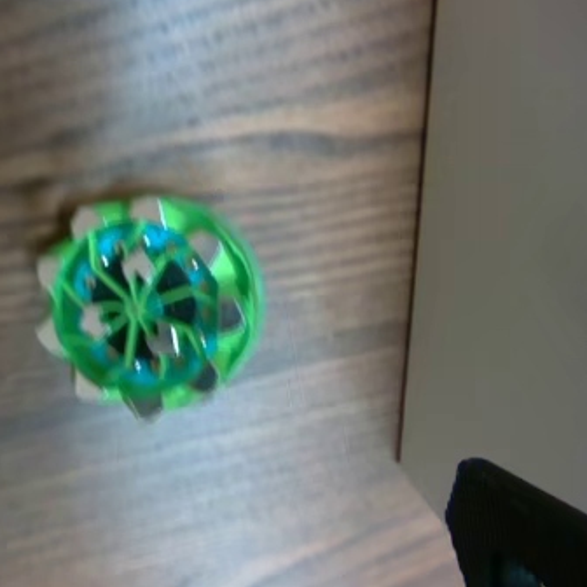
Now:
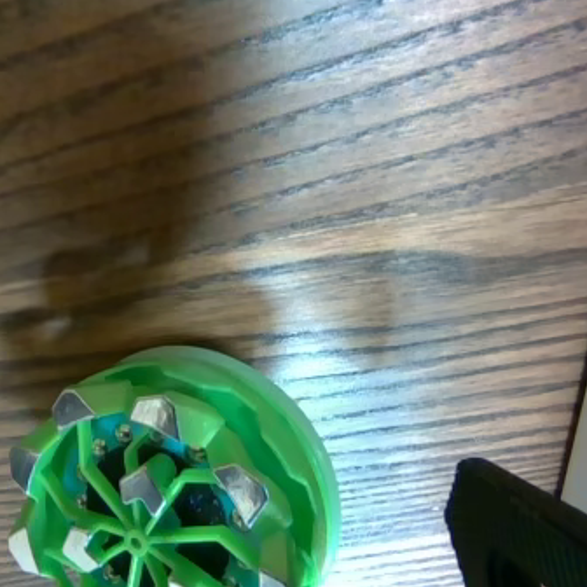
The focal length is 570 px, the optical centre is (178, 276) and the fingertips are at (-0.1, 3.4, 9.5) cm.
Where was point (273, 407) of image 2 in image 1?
[217, 220]
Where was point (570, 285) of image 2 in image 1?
[401, 158]
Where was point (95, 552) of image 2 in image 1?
[104, 321]
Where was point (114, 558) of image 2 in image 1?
[116, 331]
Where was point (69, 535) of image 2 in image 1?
[83, 315]
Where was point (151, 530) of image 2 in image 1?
[144, 297]
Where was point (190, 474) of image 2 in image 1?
[171, 254]
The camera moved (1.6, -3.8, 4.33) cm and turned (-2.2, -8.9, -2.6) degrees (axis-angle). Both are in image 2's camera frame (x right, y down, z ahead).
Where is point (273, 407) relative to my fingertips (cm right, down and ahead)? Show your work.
Match in image 1: (217, 220)
Lens distortion: small
Without the rotation = (217, 220) rotated by (2.2, 8.9, 2.6) degrees = (311, 200)
Parallax in y = 200 − 407 = -207 px
Pixels from centre = 200 − 276 = -76 px
Depth = (focal length × move down − pixels from centre × move ahead) / parallax = (570 × (-3.8) − (-76) × 4.33) / (-207) = (-2166 − (-329.08)) / (-207) = -1836.92 / (-207) = 8.9 cm
Right of the camera = (x − centre x) × depth / focal length = (273 − 178) × 8.9 / 570 = 1.5 cm
Down from the camera = (y − centre y) × depth / focal length = (407 − 276) × 8.9 / 570 = 2.0 cm
Offset = (right, down, depth) − fingertips = (1.5, 2.0, 8.9) − (-0.1, 3.4, 9.5) = (1.6, -1.4, -0.6) cm
Would the fingertips close on that exact spot? maybe
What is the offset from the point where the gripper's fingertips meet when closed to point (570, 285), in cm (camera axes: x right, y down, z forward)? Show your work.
Match in image 1: (401, 158)
Lens distortion: small
Without the rotation = (401, 158) rotated by (2.2, 8.9, 2.6) degrees = (520, 138)
Parallax in y = 138 − 285 = -147 px
Pixels from centre = 138 − 276 = -138 px
Depth = (focal length × move down − pixels from centre × move ahead) / parallax = (570 × (-3.8) − (-138) × 4.33) / (-147) = (-2166 − (-597.54)) / (-147) = -1568.46 / (-147) = 10.7 cm
Right of the camera = (x − centre x) × depth / focal length = (570 − 178) × 10.7 / 570 = 7.4 cm
Down from the camera = (y − centre y) × depth / focal length = (285 − 276) × 10.7 / 570 = 0.2 cm
Offset = (right, down, depth) − fingertips = (7.4, 0.2, 10.7) − (-0.1, 3.4, 9.5) = (7.5, -3.2, 1.2) cm
Would the fingertips close on that exact spot? no
